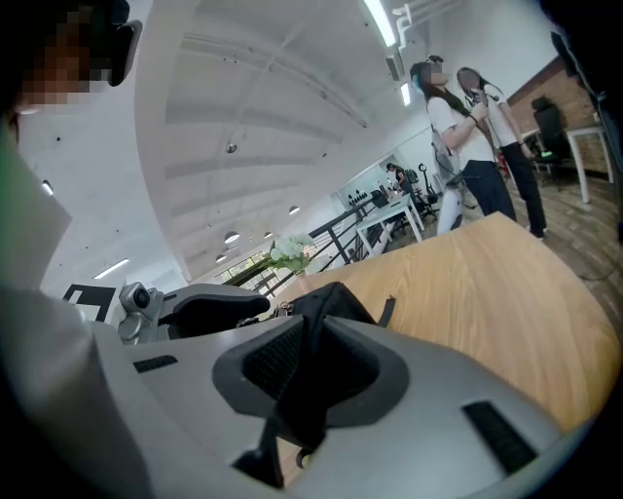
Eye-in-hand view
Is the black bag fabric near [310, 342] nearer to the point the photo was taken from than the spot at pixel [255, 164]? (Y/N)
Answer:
Y.
